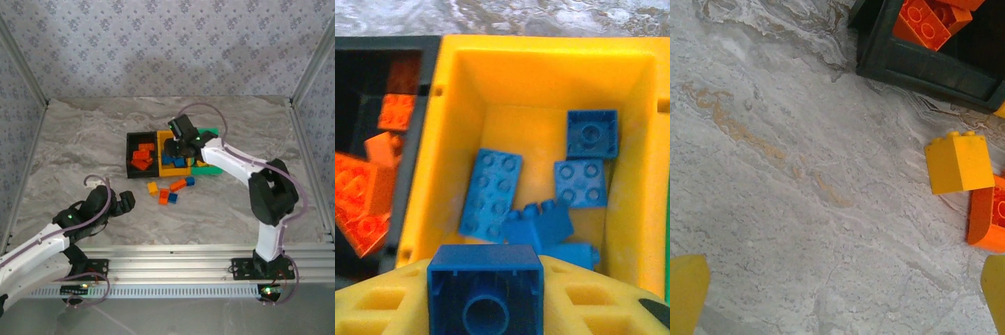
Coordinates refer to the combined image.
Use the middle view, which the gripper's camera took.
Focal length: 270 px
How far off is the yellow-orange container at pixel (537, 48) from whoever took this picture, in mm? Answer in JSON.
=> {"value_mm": 143}
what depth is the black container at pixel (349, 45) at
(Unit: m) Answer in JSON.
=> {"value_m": 0.166}
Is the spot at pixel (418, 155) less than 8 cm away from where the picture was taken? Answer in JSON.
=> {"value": false}
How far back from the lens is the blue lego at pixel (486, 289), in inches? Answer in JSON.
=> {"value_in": 3.1}
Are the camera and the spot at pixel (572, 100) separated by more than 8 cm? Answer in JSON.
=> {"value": true}
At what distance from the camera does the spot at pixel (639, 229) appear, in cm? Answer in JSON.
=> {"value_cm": 12.5}
